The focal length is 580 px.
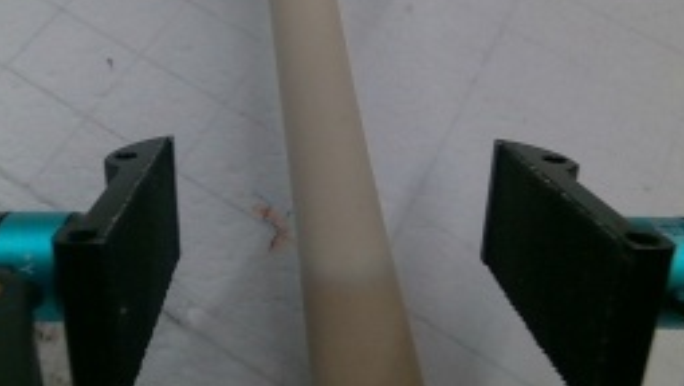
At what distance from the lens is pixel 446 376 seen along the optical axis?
121 mm

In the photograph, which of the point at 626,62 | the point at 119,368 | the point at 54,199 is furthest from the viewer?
the point at 626,62

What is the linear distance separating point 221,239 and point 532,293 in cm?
6.3

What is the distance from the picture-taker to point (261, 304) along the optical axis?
11.9 cm

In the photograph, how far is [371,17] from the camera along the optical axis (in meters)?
0.15

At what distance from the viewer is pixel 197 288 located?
11.8cm

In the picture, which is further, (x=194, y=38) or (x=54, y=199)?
(x=194, y=38)

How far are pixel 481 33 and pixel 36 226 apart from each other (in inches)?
4.78

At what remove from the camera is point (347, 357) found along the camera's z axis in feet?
0.27

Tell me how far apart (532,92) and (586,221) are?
0.271 ft

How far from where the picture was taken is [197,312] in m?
0.12

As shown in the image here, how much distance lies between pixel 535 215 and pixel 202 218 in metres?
0.07

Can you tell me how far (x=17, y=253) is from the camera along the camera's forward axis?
69 mm

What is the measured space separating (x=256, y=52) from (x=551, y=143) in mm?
75

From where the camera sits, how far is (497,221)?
95mm

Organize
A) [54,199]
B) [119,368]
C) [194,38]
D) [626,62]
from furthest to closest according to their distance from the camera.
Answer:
1. [626,62]
2. [194,38]
3. [54,199]
4. [119,368]

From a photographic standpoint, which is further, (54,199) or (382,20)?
(382,20)

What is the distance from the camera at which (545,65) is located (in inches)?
6.08

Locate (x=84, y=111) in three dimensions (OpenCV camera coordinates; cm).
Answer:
(-5.9, -1.9, 12.6)

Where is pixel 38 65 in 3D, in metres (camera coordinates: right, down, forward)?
(-0.071, -0.030, 0.128)

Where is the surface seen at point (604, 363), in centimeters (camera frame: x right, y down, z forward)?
(3.0, 2.0, 7.3)

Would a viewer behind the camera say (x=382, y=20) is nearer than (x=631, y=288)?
No
